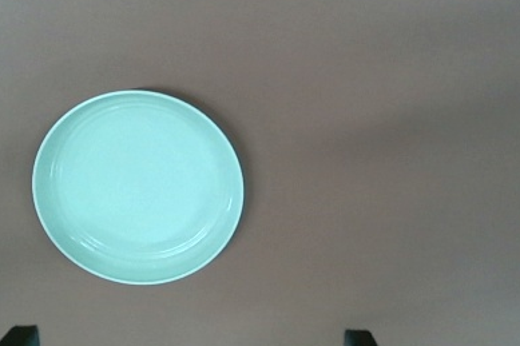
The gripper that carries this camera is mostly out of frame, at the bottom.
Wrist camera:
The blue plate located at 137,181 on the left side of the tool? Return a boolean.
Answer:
True
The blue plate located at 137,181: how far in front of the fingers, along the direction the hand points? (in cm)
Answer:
34.1
